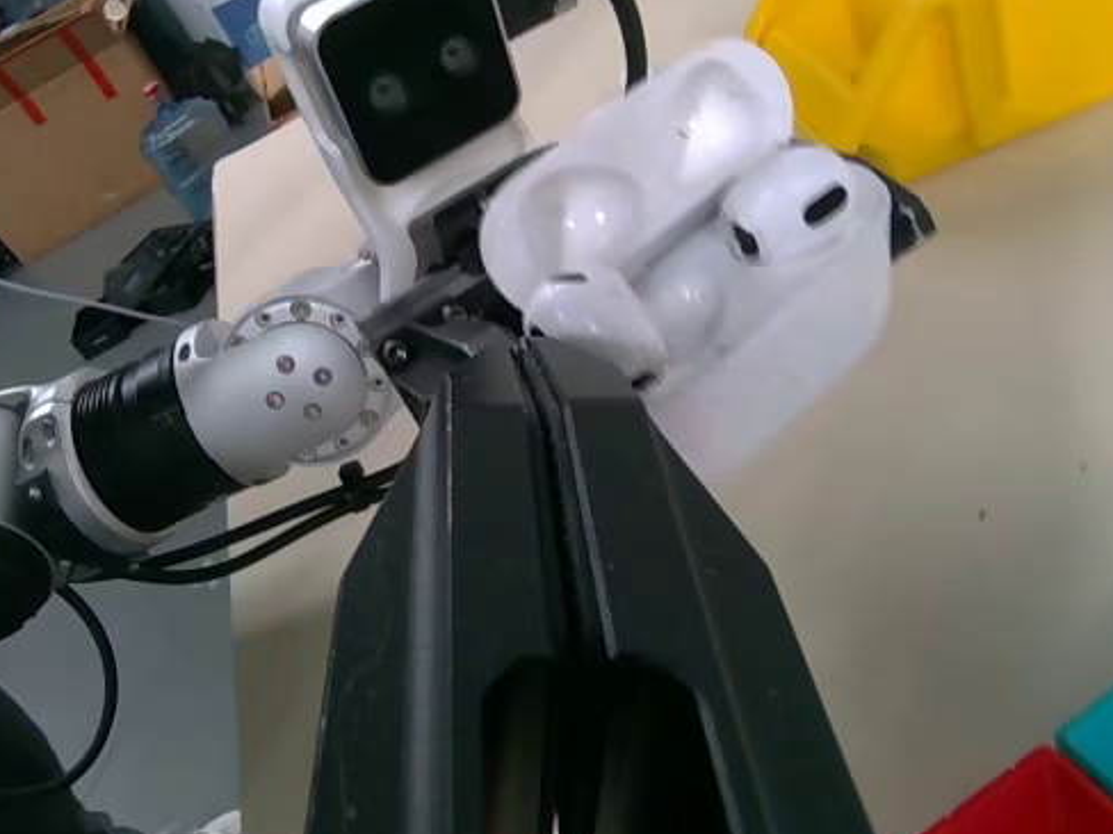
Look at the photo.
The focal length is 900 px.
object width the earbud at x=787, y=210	0.017 meters
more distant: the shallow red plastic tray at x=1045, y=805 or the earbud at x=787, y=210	the shallow red plastic tray
